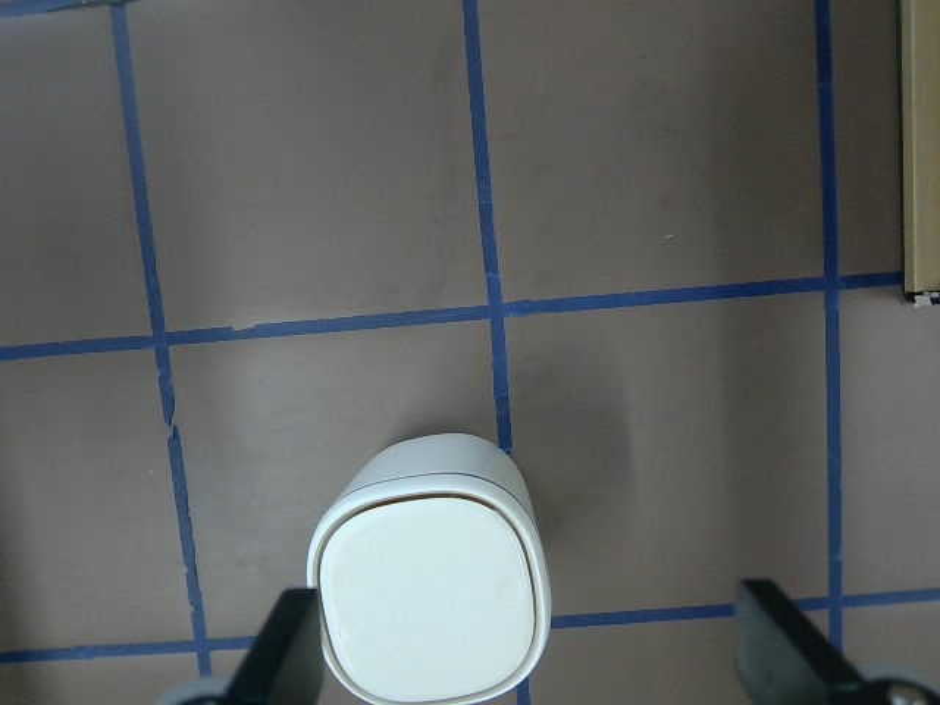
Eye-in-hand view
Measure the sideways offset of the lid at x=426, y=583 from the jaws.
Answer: 3.8 centimeters to the left
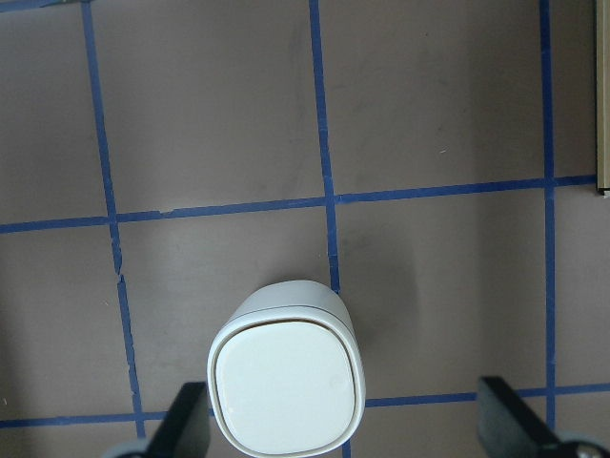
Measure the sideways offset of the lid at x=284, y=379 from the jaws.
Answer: 3.1 centimeters to the left
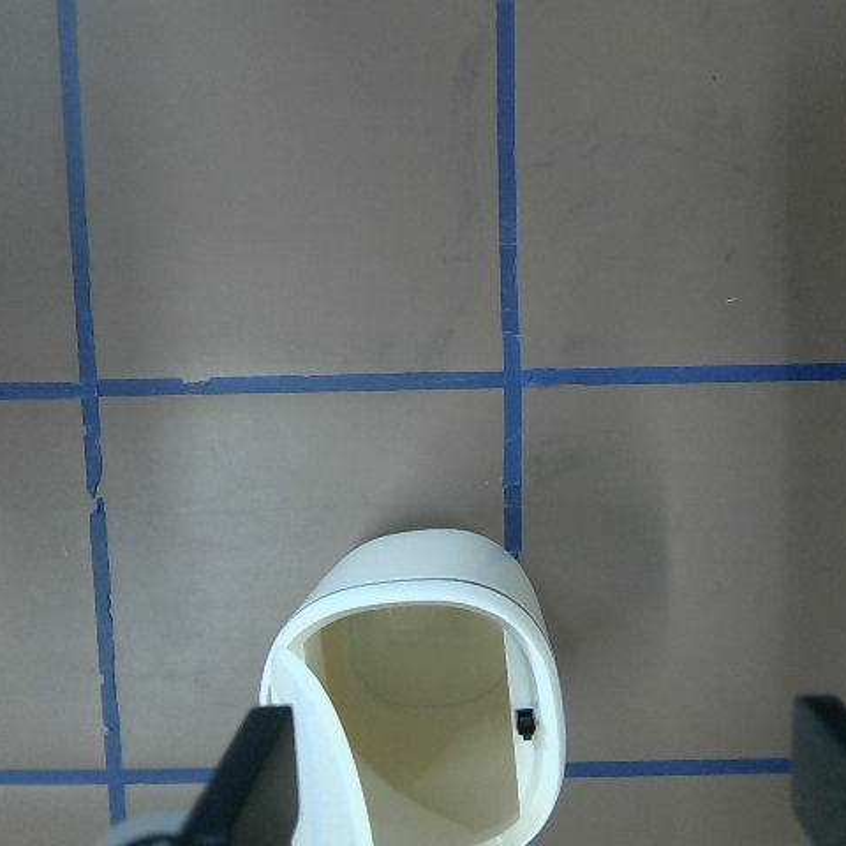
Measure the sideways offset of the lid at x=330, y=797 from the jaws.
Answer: 7.5 centimeters to the left
